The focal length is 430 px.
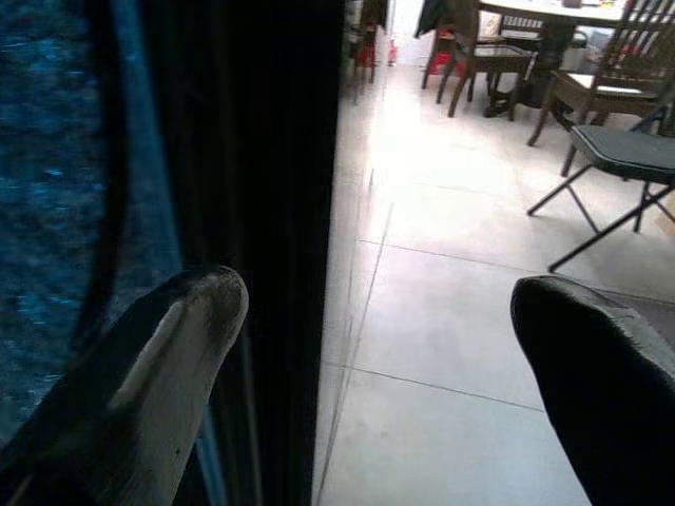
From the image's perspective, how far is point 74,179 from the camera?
0.170 meters

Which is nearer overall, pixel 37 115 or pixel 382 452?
pixel 37 115

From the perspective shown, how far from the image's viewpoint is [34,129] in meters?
0.160

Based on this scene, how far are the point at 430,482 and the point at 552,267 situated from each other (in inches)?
35.34

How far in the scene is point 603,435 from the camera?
0.232 feet

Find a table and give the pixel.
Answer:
[548,12]

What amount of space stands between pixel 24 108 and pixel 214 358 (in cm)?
13.5

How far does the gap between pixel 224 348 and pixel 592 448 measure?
75mm

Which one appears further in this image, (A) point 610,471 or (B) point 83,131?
(B) point 83,131

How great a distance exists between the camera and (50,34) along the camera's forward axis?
0.474 feet

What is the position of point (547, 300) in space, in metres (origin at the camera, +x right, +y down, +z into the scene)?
(0.044, 0.011, 0.088)

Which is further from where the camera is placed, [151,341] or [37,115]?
[37,115]

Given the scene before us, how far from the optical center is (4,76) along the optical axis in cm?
15.1

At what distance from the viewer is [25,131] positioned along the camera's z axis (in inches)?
6.30

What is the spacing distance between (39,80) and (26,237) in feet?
0.225

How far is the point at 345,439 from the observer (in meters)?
0.901

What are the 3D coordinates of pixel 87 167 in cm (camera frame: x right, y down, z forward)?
(-10.0, -3.2, 16.8)

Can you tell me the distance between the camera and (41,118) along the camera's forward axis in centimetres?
15.8
